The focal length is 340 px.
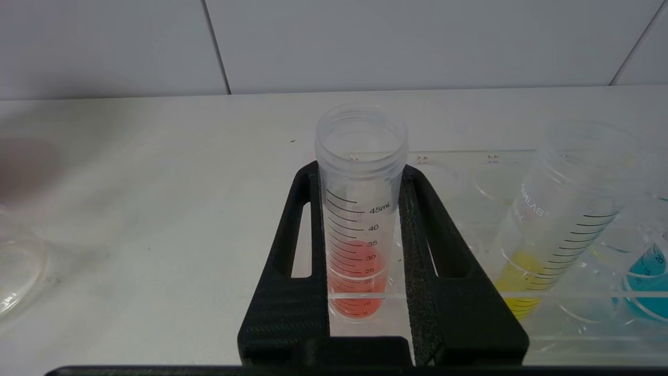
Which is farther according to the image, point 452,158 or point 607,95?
point 607,95

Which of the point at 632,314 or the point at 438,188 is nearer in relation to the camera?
the point at 632,314

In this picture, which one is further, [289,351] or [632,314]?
[632,314]

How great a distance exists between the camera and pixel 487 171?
0.889 ft

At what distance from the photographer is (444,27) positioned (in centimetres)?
30.6

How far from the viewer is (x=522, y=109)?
1.058ft

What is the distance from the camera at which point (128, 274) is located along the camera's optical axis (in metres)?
0.221

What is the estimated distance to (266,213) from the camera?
0.825ft

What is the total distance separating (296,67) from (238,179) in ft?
0.445

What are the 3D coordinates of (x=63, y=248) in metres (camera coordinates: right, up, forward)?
(-0.190, -0.045, 0.237)

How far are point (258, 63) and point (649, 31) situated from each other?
1.190ft

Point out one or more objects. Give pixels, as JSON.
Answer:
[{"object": "clear rack", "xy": [574, 313]}]

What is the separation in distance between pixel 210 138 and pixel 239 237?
0.121 meters

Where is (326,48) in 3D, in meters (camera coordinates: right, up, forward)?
(-0.004, 0.131, 0.324)

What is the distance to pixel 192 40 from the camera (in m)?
0.322

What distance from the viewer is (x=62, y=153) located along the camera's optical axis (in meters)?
0.306

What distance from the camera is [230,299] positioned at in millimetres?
208

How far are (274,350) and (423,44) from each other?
0.318 metres
